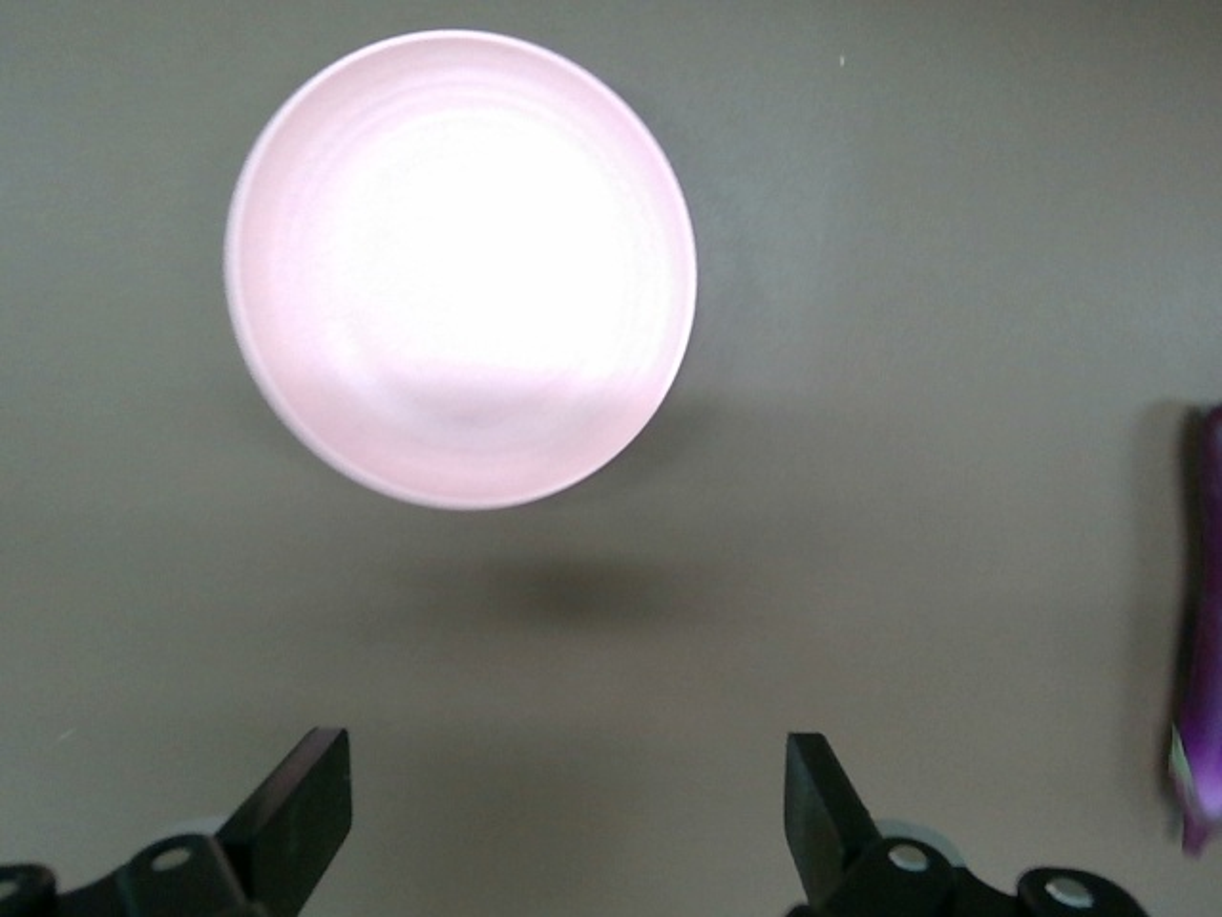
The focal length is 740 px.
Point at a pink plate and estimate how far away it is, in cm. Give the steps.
Position in the image: (461, 249)
Edge pixels: (226, 269), (694, 269)
Size in pixels = 694 − 226 = 468 px
Actual size ≈ 19.8 cm
Distance from the camera = focal length × actual size ÷ size in pixels = 740 × 19.8 ÷ 468 = 31.3 cm
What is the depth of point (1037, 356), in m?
0.356
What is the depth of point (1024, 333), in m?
0.354
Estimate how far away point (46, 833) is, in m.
0.379
